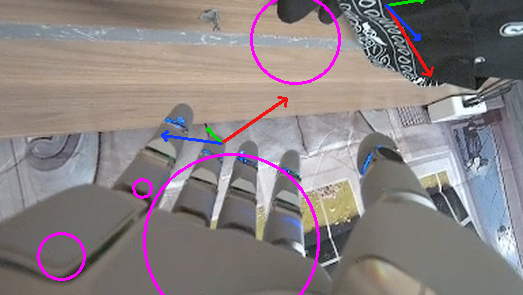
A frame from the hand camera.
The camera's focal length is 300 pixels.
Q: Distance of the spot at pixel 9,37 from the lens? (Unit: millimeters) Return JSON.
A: {"value_mm": 219}
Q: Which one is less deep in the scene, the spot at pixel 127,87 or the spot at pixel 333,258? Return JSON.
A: {"value": "spot at pixel 127,87"}
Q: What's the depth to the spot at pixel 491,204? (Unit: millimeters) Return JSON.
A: {"value_mm": 822}
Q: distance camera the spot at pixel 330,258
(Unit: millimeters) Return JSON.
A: {"value_mm": 548}
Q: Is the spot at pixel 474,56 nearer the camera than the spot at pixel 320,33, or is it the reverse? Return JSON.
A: {"value": "spot at pixel 474,56"}
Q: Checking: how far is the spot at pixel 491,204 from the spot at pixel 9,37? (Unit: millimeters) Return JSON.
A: {"value_mm": 1046}
